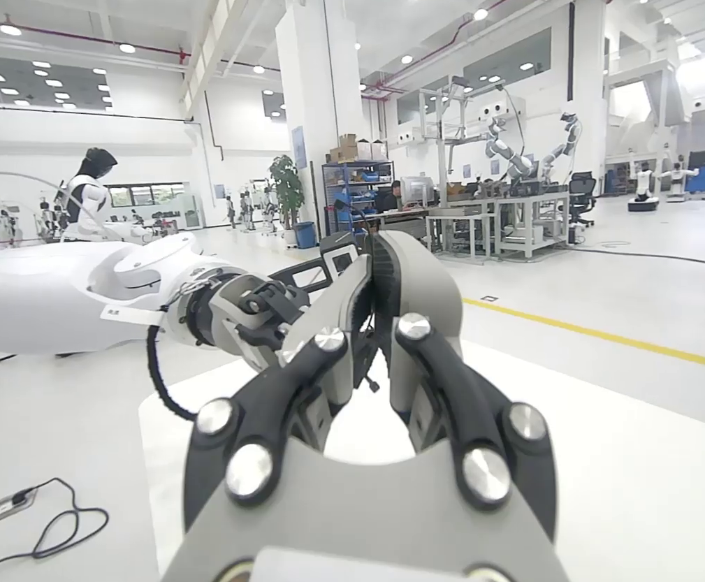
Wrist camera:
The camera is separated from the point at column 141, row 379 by 7 ft.
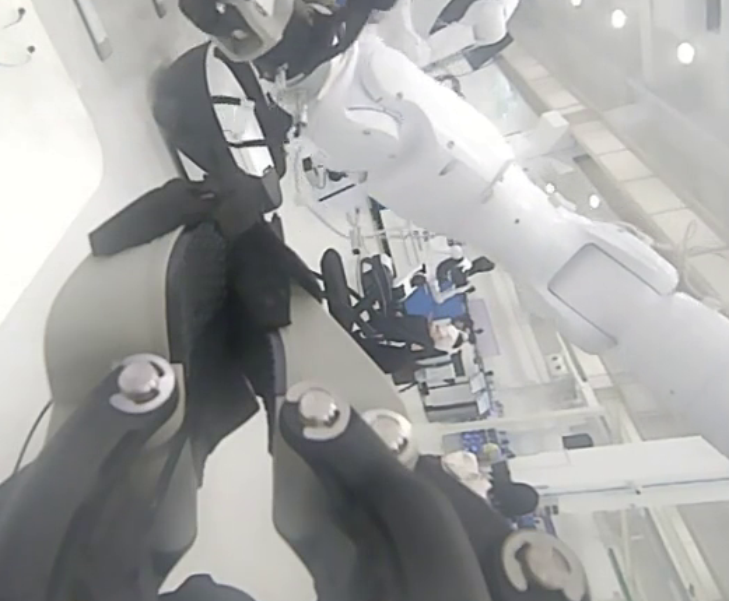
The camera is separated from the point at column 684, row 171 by 21 ft.
